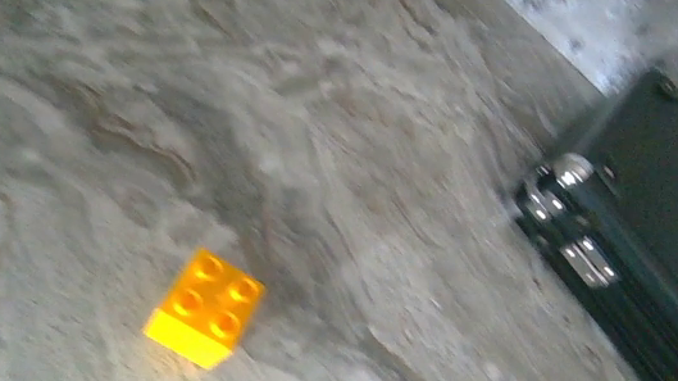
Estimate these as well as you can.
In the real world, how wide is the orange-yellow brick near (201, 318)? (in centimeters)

3.2 cm

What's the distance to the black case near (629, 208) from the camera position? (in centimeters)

31.6 cm

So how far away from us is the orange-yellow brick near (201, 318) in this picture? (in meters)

0.191 m

